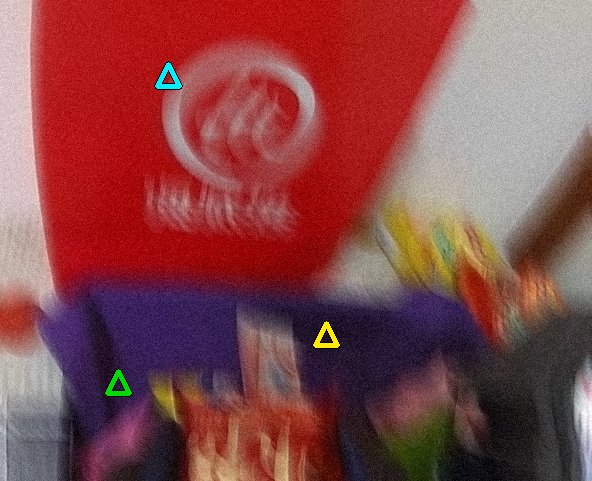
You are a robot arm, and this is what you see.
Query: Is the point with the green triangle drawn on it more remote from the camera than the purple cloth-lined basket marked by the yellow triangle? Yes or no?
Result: No
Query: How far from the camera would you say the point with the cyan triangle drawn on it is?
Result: ~184 millimetres
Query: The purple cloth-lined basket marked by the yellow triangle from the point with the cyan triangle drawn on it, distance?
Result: ~218 millimetres
